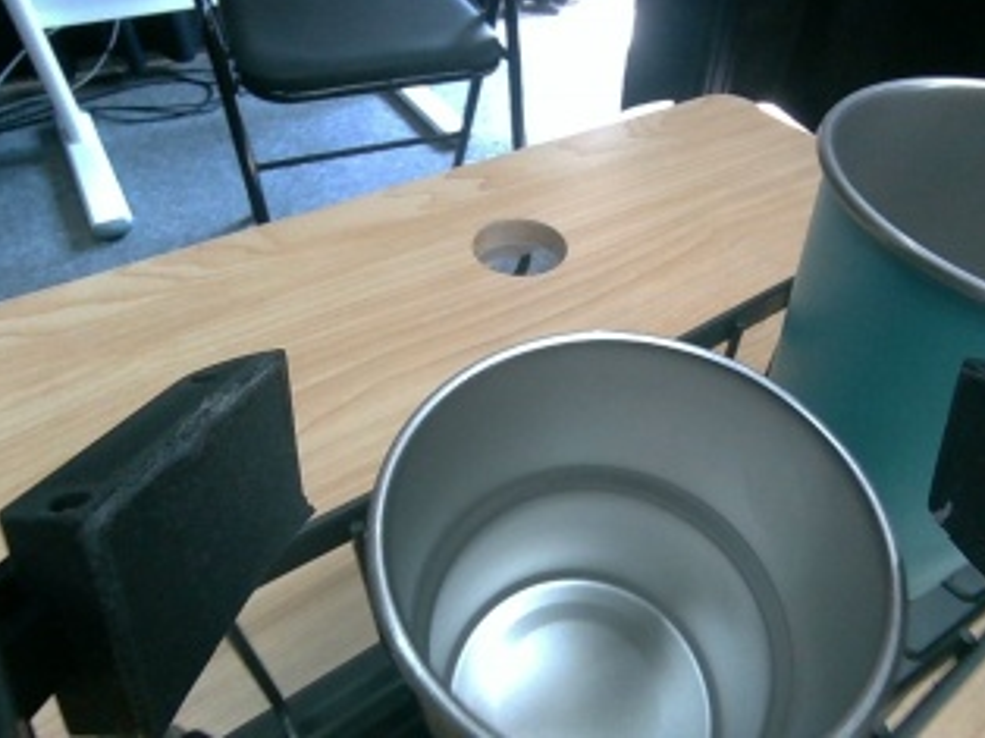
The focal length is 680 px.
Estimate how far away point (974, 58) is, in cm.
110.4
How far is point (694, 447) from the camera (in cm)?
13.7
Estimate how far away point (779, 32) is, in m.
1.359
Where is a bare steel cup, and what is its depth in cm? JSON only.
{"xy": [625, 535], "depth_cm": 14.9}
